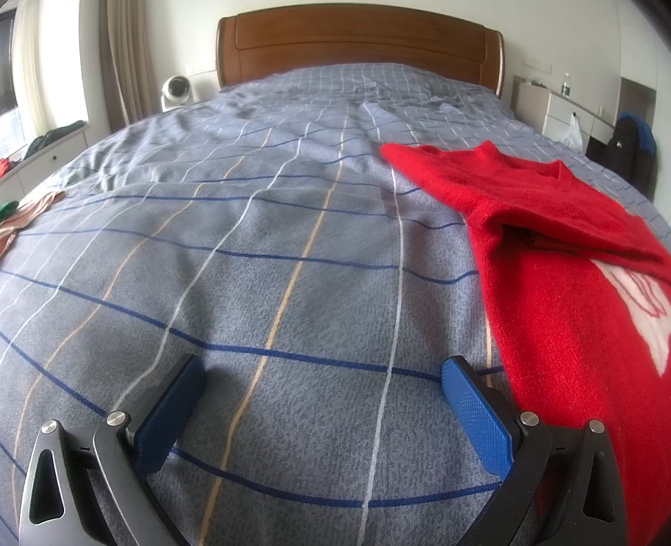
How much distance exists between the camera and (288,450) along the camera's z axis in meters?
0.074

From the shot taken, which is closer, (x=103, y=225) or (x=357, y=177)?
(x=103, y=225)

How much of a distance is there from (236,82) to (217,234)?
185.5cm

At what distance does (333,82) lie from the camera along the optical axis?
106.7cm

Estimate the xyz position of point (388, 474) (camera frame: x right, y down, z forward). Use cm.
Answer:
(1.7, 6.0, 6.7)

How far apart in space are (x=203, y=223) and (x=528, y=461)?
0.192 m

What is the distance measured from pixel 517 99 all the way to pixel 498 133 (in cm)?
149.9

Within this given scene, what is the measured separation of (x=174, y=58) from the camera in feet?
4.535

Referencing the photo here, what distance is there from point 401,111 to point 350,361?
667 mm

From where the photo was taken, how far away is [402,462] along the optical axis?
0.070 meters

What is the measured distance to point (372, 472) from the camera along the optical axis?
68 mm

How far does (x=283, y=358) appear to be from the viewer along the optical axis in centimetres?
10.0

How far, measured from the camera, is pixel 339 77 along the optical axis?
1095mm

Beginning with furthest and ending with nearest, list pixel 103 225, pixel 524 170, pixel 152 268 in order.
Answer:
pixel 524 170 → pixel 103 225 → pixel 152 268

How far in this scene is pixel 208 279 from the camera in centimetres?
12.7

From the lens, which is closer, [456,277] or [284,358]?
[284,358]

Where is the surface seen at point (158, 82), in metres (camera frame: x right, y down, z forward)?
(-1.369, -1.518, 1.492)

